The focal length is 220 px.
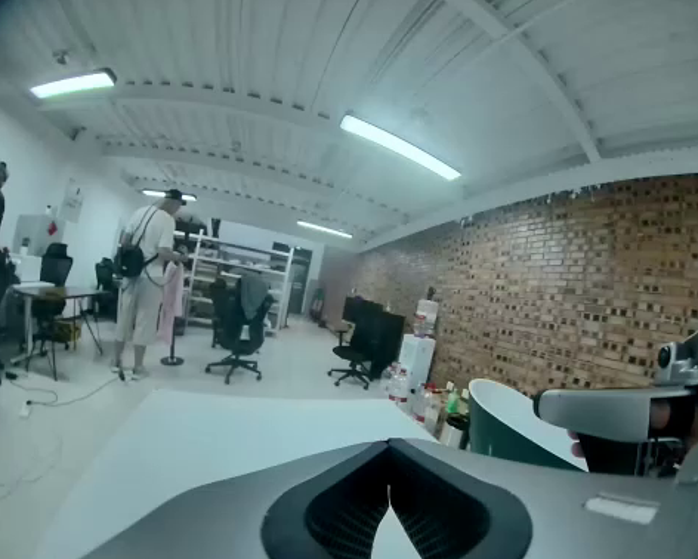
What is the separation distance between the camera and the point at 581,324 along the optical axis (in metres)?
1.001

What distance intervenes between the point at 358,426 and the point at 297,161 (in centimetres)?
334.0

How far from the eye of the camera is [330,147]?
2.652 metres

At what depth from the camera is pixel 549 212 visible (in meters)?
1.395

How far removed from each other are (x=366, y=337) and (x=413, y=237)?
5.330 feet

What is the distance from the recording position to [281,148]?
2.848 metres

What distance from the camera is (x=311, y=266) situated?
5.067 meters

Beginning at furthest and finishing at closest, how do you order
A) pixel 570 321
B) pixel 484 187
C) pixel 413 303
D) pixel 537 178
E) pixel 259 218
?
pixel 259 218
pixel 413 303
pixel 484 187
pixel 537 178
pixel 570 321

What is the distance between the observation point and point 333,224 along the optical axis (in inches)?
172.55

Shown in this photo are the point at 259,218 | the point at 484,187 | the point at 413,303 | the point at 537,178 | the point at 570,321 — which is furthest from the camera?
the point at 259,218

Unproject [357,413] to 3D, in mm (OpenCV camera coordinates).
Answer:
(15, 376, 555)

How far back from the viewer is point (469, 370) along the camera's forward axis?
179.7cm

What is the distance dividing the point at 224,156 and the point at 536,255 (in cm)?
414.7

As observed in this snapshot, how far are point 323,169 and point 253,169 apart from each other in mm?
1123

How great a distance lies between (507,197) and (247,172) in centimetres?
350.0

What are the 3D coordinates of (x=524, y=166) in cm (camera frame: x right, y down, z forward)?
(159.1, -115.1, 166.6)

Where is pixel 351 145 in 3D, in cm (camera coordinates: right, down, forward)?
(-0.5, -160.6, 255.1)

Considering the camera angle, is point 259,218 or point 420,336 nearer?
point 420,336

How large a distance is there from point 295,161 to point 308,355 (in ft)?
8.935

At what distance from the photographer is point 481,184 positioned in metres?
2.144

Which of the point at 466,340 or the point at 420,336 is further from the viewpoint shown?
the point at 420,336

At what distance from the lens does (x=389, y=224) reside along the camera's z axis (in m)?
3.918

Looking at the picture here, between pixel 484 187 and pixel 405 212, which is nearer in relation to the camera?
pixel 484 187
